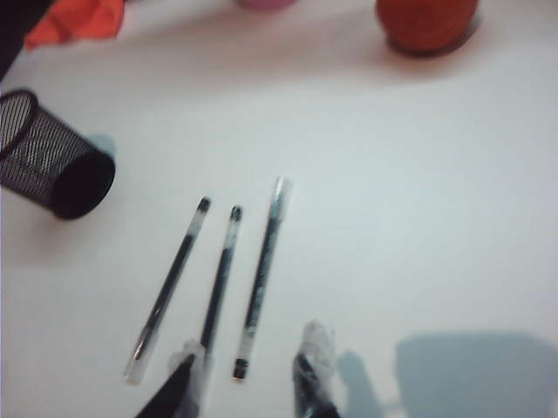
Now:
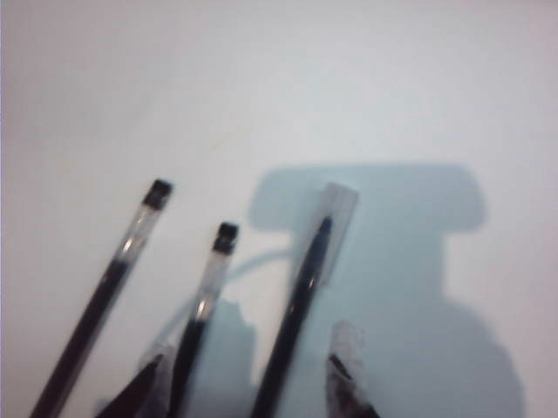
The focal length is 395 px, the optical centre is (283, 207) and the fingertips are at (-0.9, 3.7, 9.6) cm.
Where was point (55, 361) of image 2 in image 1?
[157, 295]
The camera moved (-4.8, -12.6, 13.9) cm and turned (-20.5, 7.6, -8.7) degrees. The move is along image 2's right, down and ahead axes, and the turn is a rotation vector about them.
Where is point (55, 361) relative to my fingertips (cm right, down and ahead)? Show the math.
Same point in image 1: (157, 295)
Lens distortion: small
Corrected for the turn = (157, 295) rotated by (20.5, -7.6, 8.7) degrees = (95, 128)
Disparity in y = 128 − 361 = -233 px
Pixels from centre = 128 − 207 = -79 px
Depth = (focal length × move down − pixels from centre × move ahead) ÷ disparity = (395 × (-12.6) − (-79) × 13.9) ÷ (-233) = (-4977 − (-1098.1)) ÷ (-233) = -3878.9 ÷ (-233) = 16.6 cm
Right of the camera = (x − centre x) × depth ÷ focal length = (55 − 283) × 16.6 ÷ 395 = -9.6 cm
Down from the camera = (y − centre y) × depth ÷ focal length = (361 − 207) × 16.6 ÷ 395 = 6.5 cm
Offset = (right, down, depth) − fingertips = (-9.6, 6.5, 16.6) − (-0.9, 3.7, 9.6) = (-8.7, 2.8, 7.0) cm
Between the fingers? no
